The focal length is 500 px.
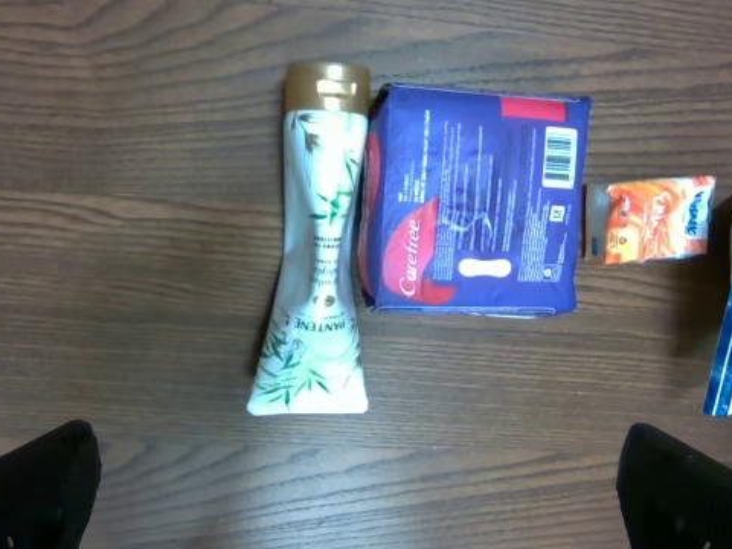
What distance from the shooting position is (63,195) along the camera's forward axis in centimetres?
29.6

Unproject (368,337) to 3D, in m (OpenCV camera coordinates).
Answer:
(0.001, 0.042, 0.332)

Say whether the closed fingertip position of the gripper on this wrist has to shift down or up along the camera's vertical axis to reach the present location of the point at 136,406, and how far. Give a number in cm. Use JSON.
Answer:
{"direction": "down", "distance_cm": 5.3}

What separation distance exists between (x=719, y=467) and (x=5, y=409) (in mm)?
376

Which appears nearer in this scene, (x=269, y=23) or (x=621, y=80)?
(x=269, y=23)

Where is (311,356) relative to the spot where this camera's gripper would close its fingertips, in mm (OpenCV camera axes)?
(-28, 14, 195)

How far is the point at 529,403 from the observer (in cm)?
35.4

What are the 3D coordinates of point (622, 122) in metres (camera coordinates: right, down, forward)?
(0.170, -0.101, 0.332)

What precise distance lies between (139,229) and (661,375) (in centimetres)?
37.4

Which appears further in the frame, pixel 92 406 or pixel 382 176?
pixel 92 406

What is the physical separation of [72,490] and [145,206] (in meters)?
0.25

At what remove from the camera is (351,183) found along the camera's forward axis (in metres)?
0.27

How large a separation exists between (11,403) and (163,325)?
4.37 inches

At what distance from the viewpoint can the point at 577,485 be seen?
36.8 centimetres

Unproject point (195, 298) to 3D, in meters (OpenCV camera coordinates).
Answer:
(-0.109, 0.015, 0.315)

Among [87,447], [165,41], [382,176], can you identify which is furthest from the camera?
[165,41]

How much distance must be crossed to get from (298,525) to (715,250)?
35.3 centimetres

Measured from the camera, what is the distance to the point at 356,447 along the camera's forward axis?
343 millimetres

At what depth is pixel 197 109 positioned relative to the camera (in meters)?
0.30

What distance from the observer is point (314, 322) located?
0.28 m

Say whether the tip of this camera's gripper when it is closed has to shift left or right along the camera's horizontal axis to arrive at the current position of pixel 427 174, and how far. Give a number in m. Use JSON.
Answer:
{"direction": "right", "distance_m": 0.036}

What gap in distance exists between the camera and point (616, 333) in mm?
353

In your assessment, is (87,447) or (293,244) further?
(293,244)

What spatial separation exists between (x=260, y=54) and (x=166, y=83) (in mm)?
59

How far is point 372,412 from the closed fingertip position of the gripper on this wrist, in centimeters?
25.4

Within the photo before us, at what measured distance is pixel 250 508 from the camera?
0.34 m

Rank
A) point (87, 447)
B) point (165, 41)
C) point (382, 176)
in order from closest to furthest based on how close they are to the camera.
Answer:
1. point (87, 447)
2. point (382, 176)
3. point (165, 41)
